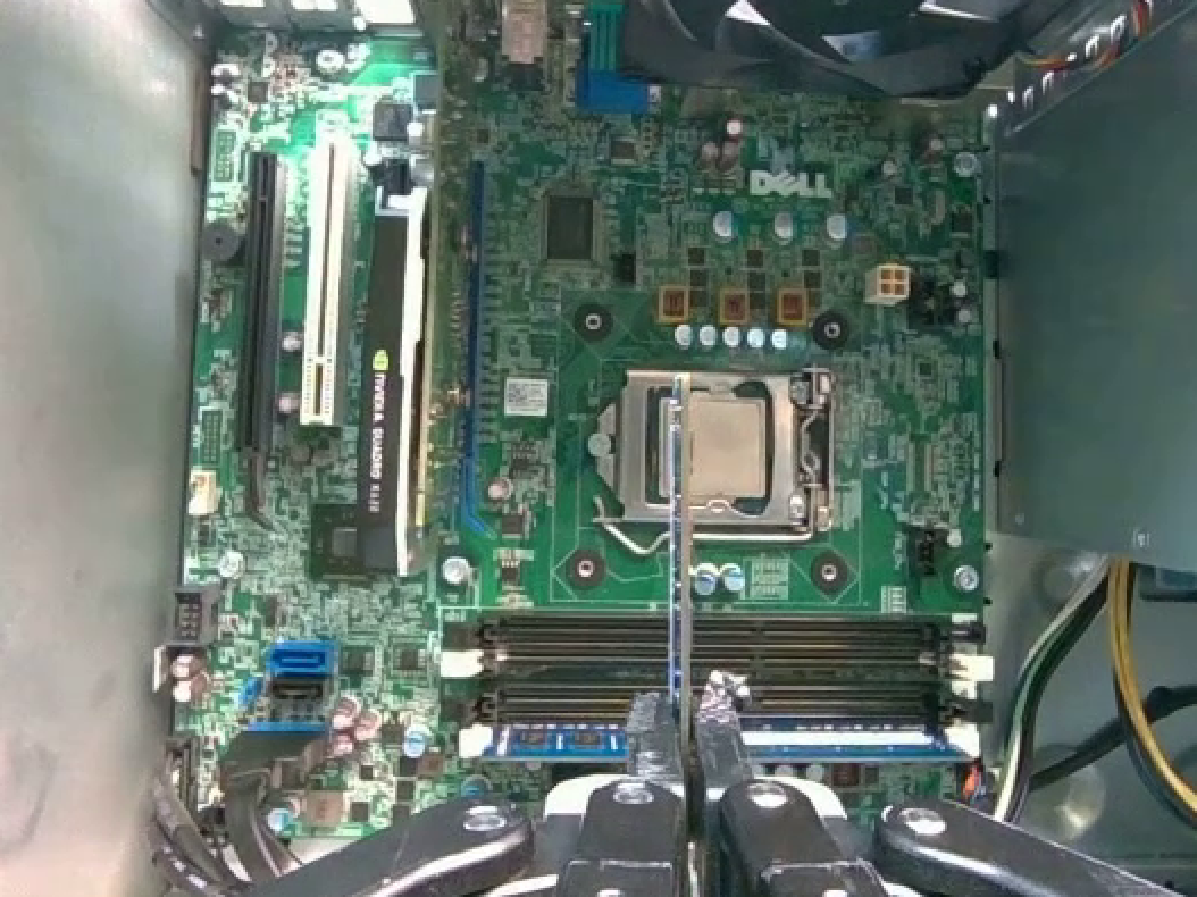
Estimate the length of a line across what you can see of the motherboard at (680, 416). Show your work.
True size ≈ 24.4 cm
Opposite edges: (193, 409), (981, 421)
Size in pixels = sqrt((981 - 193)^2 + (421 - 409)^2) = 788 px
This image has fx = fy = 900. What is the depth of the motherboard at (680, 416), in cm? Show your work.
Distance = focal length * true size / size in pixels = 900 * 24.4 / 788 = 27.9 cm
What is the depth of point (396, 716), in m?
0.267
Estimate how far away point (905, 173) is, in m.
0.291
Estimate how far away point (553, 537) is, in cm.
27.4
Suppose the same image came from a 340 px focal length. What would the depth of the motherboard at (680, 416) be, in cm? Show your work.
Distance = focal length * true size / size in pixels = 340 * 24.4 / 788 = 10.5 cm
